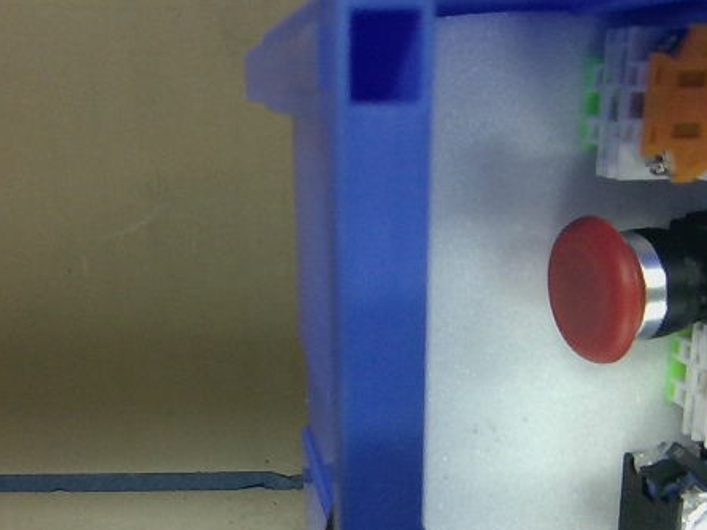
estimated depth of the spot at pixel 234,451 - 351 mm
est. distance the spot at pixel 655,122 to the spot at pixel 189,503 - 270 mm
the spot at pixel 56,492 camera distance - 354 mm
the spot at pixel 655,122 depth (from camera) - 225 mm
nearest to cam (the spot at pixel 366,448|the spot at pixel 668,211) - the spot at pixel 366,448
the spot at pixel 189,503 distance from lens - 357 mm
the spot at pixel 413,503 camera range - 99 mm
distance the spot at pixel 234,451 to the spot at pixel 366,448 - 269 mm
